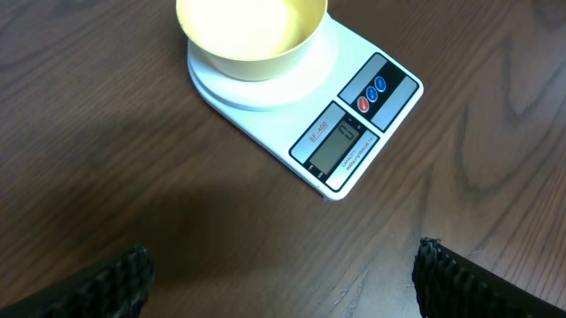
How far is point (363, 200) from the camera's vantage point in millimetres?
255

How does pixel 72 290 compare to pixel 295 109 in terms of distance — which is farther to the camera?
pixel 295 109

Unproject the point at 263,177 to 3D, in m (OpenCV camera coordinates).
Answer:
(-0.020, 0.016, 0.262)

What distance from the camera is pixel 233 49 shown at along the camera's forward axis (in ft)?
0.84

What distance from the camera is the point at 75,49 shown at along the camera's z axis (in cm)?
30.9

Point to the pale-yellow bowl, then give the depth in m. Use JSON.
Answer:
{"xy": [252, 31], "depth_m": 0.263}

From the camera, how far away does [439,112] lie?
28.7 cm

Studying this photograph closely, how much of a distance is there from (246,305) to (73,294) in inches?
7.14

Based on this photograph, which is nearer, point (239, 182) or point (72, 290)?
point (72, 290)

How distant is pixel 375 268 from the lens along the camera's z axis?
0.24 metres

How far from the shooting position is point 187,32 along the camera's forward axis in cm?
21.3

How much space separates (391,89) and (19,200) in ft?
1.16

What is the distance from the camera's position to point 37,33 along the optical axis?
0.32 m

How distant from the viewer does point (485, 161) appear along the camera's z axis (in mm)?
270

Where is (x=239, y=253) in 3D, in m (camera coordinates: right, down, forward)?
(-0.038, 0.079, 0.239)

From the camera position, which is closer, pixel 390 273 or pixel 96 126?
pixel 390 273

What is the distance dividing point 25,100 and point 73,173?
0.10 m

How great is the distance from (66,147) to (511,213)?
0.41m
